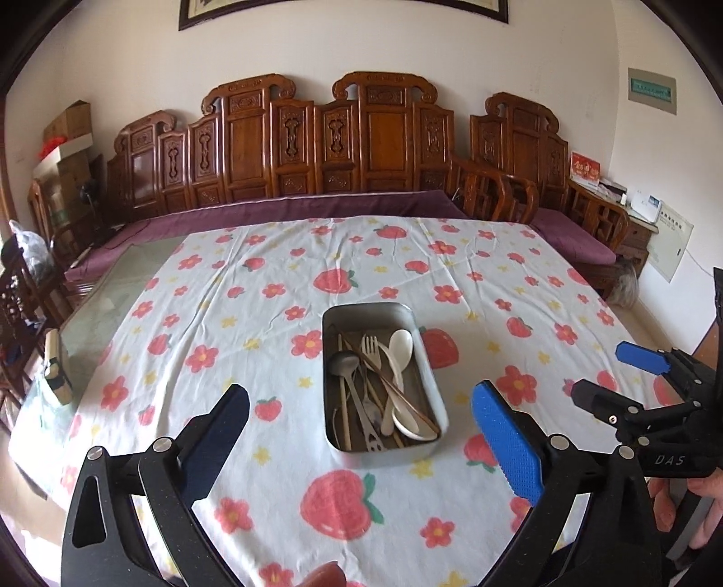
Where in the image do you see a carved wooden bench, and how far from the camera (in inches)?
(316, 149), 46 inches

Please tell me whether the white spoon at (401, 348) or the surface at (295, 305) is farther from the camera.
The surface at (295, 305).

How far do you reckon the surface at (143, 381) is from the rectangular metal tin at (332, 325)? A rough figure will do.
Roughly 13 inches.

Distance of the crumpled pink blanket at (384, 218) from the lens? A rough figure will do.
Not visible.

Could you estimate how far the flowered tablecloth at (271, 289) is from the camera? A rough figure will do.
Roughly 20 inches.

